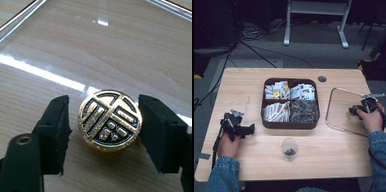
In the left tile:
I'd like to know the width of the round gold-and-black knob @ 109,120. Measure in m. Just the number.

0.030

